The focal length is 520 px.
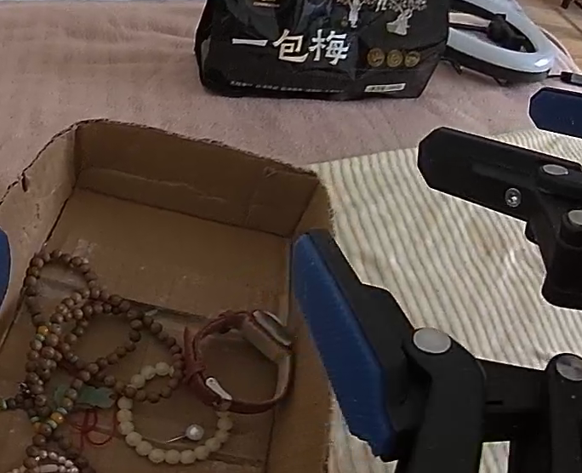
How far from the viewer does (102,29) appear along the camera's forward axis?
468 mm

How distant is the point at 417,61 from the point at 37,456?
44.6 centimetres

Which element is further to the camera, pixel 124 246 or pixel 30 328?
pixel 124 246

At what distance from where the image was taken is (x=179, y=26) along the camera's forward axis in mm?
499

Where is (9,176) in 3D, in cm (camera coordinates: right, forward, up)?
(-19.7, 33.1, 3.7)

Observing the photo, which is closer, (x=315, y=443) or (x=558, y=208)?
(x=558, y=208)

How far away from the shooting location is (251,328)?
28.9 cm

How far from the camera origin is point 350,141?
452 millimetres

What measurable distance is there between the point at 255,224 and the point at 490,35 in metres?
0.502

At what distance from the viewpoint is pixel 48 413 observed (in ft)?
0.772

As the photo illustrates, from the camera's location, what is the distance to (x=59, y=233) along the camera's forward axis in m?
0.306

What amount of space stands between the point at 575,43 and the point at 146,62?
173.6 cm

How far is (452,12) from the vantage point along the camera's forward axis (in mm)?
682

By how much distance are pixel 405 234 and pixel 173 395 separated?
0.688ft

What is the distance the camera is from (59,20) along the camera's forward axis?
18.01 inches

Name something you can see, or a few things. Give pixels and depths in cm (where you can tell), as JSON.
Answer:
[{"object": "open cardboard box", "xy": [196, 158], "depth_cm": 31.8}, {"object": "white ring light", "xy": [497, 39]}, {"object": "brown leather strap bracelet", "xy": [242, 363]}, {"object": "pale bead bracelet", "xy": [170, 432]}, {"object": "black snack bag", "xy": [322, 23], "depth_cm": 43.4}]

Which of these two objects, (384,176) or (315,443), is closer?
(315,443)

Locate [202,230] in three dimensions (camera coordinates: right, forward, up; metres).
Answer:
(-0.058, 0.344, 0.004)
